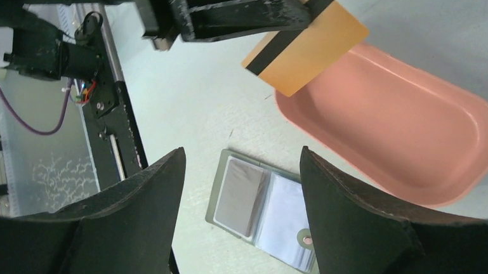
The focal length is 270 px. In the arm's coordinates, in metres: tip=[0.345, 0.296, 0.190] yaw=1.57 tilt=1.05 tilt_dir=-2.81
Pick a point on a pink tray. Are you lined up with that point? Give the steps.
Pink tray: at (409, 127)
Going straight down, the gripper lands at: (322, 149)
Offset right in the picture: about 0.085 m
Offset up in the picture: about 0.022 m
Picture right, in the arm's axes = (cos(yaw), sin(yaw)) = (cos(1.57), sin(1.57)) = (0.001, 1.000)
Picture up, in the arm's axes = (-sin(yaw), cos(yaw)) = (-1.000, 0.001)
Move = offset right * picture right + offset up * picture up = 0.085 * (0.001, 1.000) + 0.022 * (-1.000, 0.001) = (-0.022, 0.085) m
Goal = tip + move = (0.345, 0.296) + (-0.022, 0.085) = (0.323, 0.381) m
Distance to move = sqrt((-0.022)^2 + 0.085^2) = 0.088 m
Lined up (within 0.02 m)? 0.088 >= 0.02, so no
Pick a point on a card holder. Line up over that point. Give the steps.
Card holder: at (256, 209)
Going straight down, the gripper lands at: (322, 149)
Offset right in the picture: about -0.079 m
Offset up in the picture: about -0.074 m
Picture right, in the arm's axes = (cos(yaw), sin(yaw)) = (cos(1.57), sin(1.57)) = (0.001, 1.000)
Picture up, in the arm's axes = (-sin(yaw), cos(yaw)) = (-1.000, 0.001)
Move = offset right * picture right + offset up * picture up = -0.079 * (0.001, 1.000) + (-0.074) * (-1.000, 0.001) = (0.074, -0.079) m
Goal = tip + move = (0.345, 0.296) + (0.074, -0.079) = (0.419, 0.217) m
Distance to move = sqrt(0.074^2 + (-0.079)^2) = 0.108 m
Already lined up (within 0.02 m)? 0.108 >= 0.02, so no
